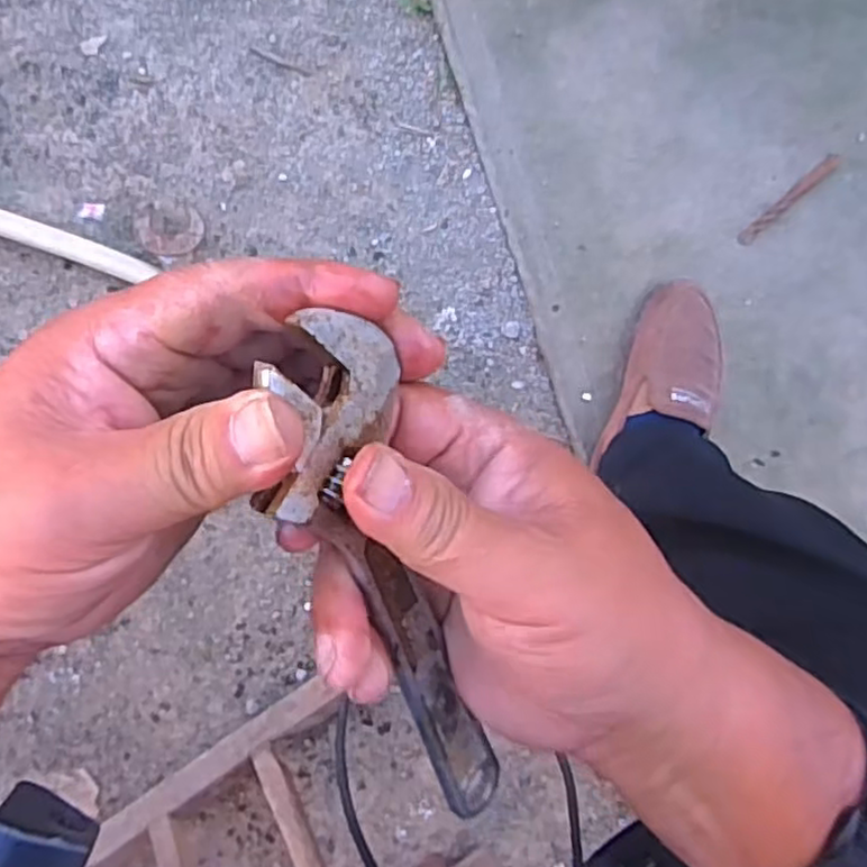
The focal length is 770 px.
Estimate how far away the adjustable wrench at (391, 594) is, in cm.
23.3
